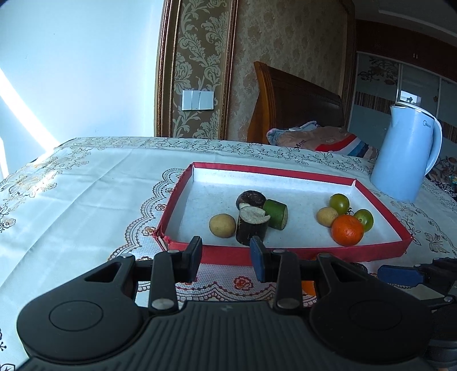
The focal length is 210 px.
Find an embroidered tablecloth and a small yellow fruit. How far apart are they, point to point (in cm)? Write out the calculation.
Embroidered tablecloth: at (71, 194), depth ≈ 28.3 cm
Small yellow fruit: at (222, 225), depth ≈ 23.2 cm
Gap in the image plane ≈ 25.0 cm
Depth gap = 28.3 − 23.2 = 5.1 cm
Total distance = √(gap in the image plane² + depth gap²) = √(25.0² + 5.1²) = 25.5 cm
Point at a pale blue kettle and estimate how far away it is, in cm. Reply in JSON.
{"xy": [405, 154], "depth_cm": 36.6}
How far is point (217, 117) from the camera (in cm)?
102.6
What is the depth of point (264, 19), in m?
1.011
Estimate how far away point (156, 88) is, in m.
0.735
